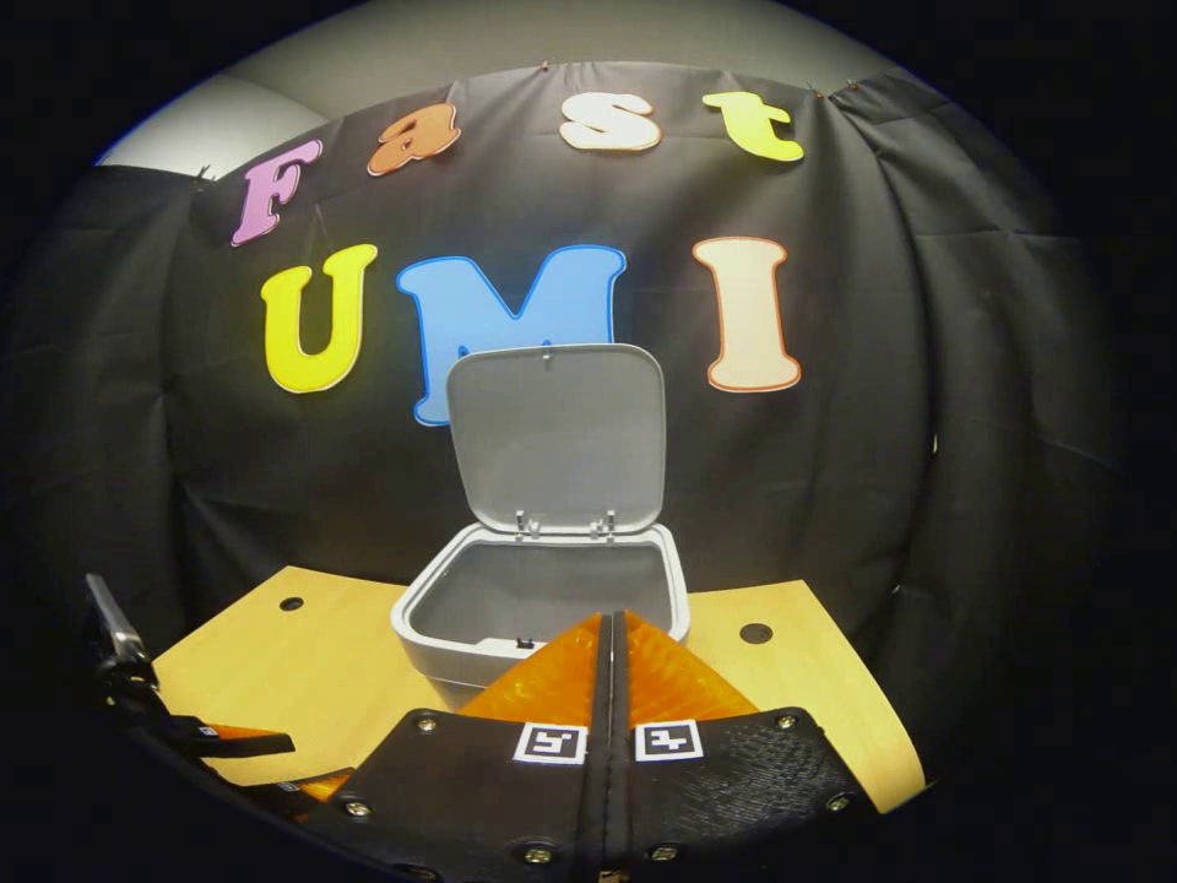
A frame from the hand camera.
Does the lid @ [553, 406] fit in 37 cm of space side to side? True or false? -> true
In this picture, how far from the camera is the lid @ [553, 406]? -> 34.2 cm
